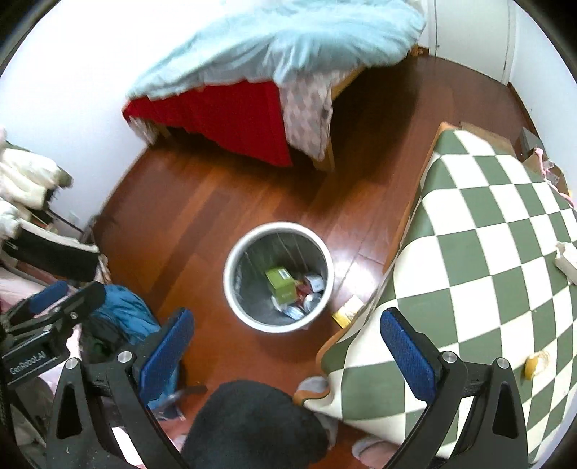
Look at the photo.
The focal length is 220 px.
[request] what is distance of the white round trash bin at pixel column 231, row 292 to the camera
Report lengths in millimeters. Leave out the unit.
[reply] 472
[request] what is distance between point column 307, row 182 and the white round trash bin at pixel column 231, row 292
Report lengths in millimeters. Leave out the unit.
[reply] 569
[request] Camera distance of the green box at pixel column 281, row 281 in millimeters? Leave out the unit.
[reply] 579
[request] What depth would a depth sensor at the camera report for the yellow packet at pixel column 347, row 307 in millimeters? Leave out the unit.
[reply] 640
